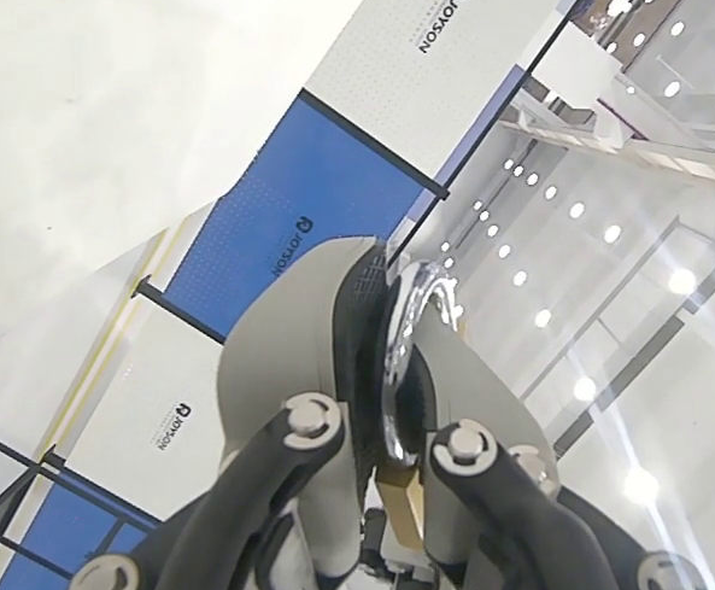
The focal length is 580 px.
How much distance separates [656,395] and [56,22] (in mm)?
10125

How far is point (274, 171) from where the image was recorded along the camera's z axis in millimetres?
3378

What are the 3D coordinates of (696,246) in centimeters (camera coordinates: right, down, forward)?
(541.3, -77.6, 879.5)

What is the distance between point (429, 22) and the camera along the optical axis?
294.0 cm

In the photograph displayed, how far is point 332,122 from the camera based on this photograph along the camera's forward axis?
323.9cm

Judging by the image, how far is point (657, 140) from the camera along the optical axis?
887.5cm

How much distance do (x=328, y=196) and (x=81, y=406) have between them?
249.7 centimetres

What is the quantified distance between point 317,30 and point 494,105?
2.73m

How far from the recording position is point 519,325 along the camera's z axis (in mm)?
10176

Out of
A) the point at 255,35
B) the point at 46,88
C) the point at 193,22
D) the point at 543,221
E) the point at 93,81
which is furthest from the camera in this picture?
the point at 543,221

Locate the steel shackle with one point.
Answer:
[405, 325]

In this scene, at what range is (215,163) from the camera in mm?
560

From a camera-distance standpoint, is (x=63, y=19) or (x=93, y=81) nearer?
(x=63, y=19)

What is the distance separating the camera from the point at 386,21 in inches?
116.97

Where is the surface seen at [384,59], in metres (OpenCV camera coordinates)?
(0.141, -1.239, 3.043)

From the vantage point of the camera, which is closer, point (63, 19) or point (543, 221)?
point (63, 19)

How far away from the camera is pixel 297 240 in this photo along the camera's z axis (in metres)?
3.48

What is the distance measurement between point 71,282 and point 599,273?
10.15 m
